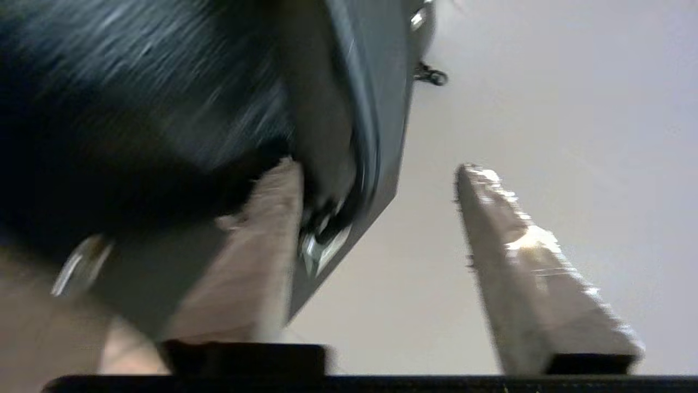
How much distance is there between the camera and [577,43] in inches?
15.02

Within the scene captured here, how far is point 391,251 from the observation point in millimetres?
450

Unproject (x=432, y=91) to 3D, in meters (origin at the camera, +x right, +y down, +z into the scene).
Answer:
(0.105, -0.135, 0.443)

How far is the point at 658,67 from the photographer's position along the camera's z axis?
1.162 ft

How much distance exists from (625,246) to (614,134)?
4.65 inches

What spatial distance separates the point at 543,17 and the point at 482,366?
40.6cm

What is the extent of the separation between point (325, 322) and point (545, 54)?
428mm

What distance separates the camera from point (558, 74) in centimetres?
38.7

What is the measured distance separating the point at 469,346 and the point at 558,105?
291 mm

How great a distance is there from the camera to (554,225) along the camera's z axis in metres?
0.38

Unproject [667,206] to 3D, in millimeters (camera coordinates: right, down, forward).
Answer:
(322, 6, 353)

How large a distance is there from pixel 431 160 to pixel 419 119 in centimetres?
5.5

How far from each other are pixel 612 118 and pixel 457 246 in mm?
211

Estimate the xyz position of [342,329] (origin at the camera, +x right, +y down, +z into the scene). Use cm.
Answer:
(-1.0, 17.4, 47.2)

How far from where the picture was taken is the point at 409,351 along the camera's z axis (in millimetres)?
434

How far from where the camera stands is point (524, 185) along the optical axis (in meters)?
0.40

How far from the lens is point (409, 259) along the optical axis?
440 mm

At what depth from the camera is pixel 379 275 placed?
1.492 feet
